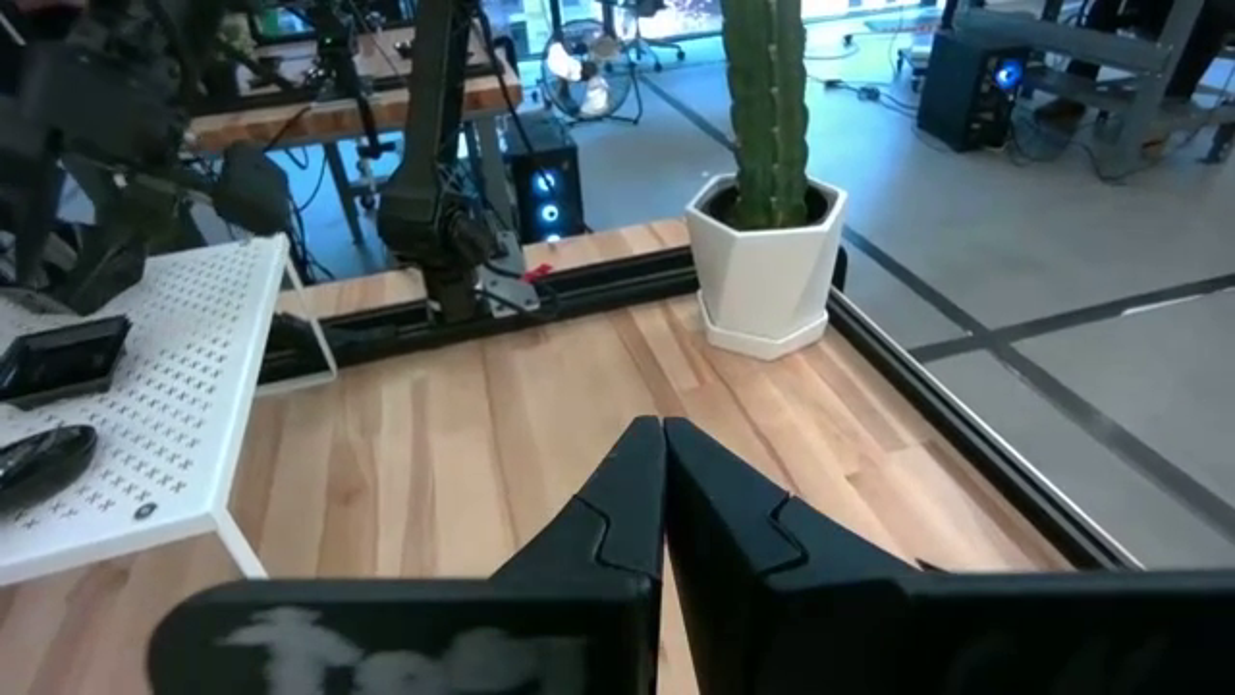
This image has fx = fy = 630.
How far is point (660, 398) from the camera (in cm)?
56.7
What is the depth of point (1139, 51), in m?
2.55
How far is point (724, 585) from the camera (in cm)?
6.9
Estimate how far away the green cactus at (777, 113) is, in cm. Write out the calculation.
Physical size ≈ 6.1 cm
Edge pixels: (732, 115), (807, 113)
Apparent size = √((807 - 732)² + (115 - 113)²) = 75 px
Depth = focal length · physical size / apparent size = 630 · 6.1 / 75 = 51.2 cm
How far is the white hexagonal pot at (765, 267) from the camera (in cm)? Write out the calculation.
Physical size ≈ 12.1 cm
Edge pixels: (695, 262), (830, 272)
Apparent size = √((830 - 695)² + (272 - 262)²) = 135 px
Depth = focal length · physical size / apparent size = 630 · 12.1 / 135 = 56.5 cm
